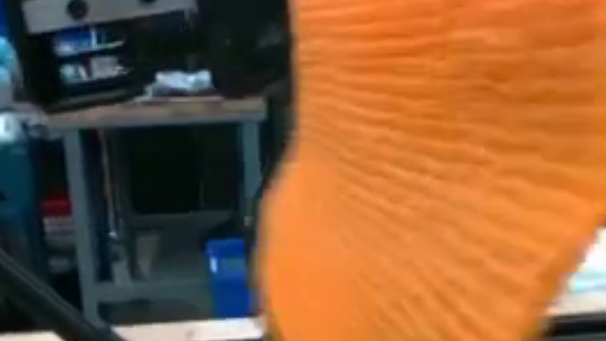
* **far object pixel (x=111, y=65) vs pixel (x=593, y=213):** Pixel (x=111, y=65).
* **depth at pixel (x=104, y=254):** 273 cm.
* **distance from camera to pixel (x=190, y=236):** 315 cm.
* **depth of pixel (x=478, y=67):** 7 cm.
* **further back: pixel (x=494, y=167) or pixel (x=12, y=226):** Pixel (x=12, y=226).
